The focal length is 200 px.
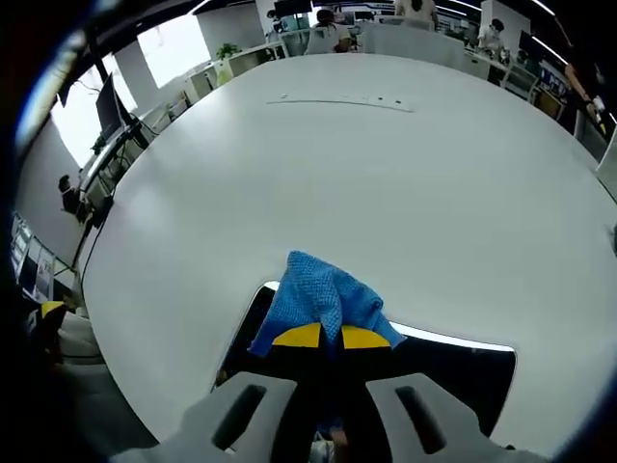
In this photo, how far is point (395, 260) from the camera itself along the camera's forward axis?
0.510ft

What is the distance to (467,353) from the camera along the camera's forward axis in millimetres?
101

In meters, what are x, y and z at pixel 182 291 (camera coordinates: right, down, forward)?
(-0.141, 0.059, 0.168)

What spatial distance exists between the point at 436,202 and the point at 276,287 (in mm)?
170

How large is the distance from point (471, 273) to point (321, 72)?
2.033ft

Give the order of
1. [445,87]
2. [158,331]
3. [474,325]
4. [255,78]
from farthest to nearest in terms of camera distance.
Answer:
[255,78], [445,87], [158,331], [474,325]

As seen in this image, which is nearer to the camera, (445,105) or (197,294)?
(197,294)

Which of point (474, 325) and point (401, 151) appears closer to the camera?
point (474, 325)

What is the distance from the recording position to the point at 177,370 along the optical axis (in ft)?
0.410

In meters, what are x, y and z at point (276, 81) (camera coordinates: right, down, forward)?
(-0.131, -0.463, 0.474)

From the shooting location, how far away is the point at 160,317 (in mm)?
155

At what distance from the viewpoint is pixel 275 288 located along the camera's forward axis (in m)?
0.153

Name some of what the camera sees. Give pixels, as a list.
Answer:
- mirror [453,371]

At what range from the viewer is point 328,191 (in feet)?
0.664

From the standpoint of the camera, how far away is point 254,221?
198 millimetres

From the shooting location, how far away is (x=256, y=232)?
190mm

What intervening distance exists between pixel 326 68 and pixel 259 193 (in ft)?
1.826

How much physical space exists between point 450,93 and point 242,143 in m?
0.495
